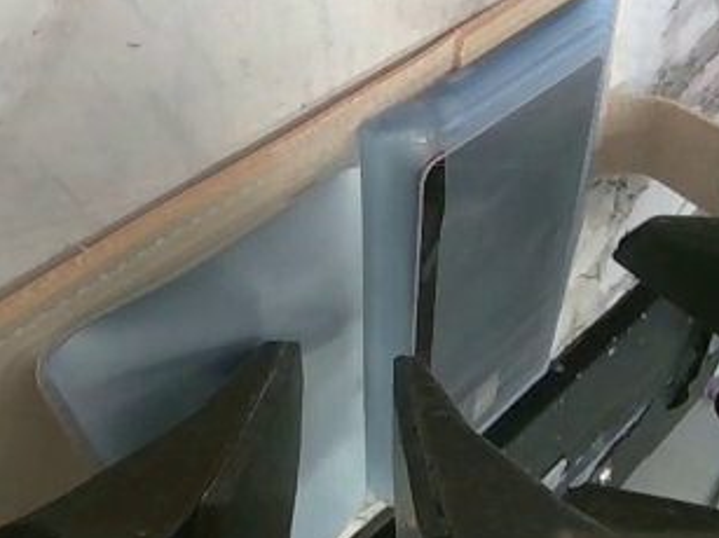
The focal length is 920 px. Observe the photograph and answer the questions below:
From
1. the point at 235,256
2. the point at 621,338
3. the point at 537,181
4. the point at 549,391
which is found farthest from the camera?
the point at 621,338

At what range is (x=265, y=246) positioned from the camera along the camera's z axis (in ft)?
0.458

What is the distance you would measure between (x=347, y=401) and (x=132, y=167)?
0.260ft

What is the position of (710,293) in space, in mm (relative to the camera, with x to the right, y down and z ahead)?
(74, 5, 191)

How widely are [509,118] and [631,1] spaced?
0.069 m

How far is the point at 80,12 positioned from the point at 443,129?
64 millimetres

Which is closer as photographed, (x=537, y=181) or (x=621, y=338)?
(x=537, y=181)

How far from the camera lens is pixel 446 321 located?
174mm

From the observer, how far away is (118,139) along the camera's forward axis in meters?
0.111

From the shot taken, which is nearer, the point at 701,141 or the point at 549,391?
the point at 701,141

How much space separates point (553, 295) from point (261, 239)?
0.094m

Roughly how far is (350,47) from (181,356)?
52mm

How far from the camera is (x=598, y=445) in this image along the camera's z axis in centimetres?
36.8

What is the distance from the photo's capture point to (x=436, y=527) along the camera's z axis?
0.258 feet

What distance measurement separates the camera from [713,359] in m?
0.448

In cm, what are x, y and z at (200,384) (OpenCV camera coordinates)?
(-2.4, 1.7, 13.9)

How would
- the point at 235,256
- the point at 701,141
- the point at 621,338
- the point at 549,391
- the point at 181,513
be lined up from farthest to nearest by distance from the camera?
the point at 621,338 > the point at 549,391 > the point at 701,141 > the point at 235,256 > the point at 181,513

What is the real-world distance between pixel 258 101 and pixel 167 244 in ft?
0.076

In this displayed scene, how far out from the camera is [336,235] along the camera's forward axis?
15.2 centimetres

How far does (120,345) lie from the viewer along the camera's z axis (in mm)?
123

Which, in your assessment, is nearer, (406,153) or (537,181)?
(406,153)

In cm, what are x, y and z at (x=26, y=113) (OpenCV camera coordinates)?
(-3.6, -1.7, 9.9)

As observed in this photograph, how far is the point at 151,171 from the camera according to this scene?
0.384ft
